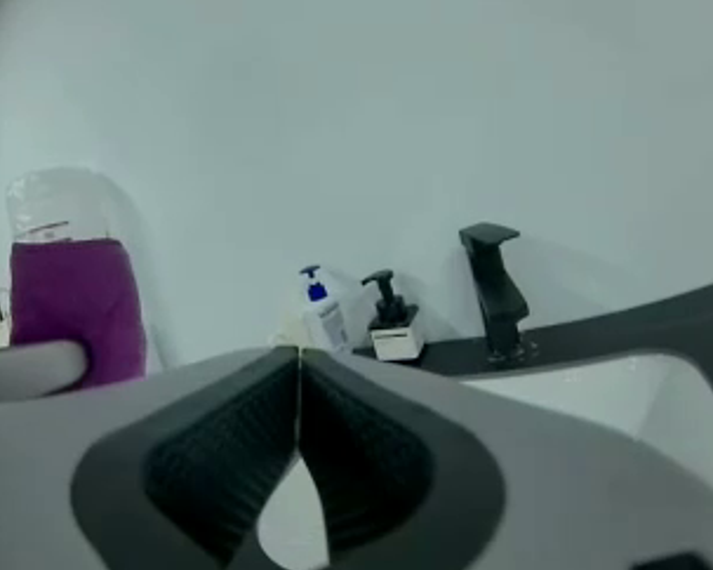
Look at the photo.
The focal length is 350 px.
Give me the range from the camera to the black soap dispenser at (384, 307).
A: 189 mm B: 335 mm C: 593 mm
C

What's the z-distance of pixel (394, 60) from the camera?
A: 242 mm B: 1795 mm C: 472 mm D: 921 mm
C

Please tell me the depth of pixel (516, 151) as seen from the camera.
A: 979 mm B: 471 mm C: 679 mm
B

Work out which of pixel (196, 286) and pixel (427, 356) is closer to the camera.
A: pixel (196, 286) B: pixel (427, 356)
B

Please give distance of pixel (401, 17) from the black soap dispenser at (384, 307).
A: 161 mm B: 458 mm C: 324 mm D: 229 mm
B

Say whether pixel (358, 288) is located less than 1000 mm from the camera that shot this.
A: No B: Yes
B

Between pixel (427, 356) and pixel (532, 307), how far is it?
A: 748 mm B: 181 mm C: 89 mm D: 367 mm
B

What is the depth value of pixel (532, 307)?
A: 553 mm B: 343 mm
A

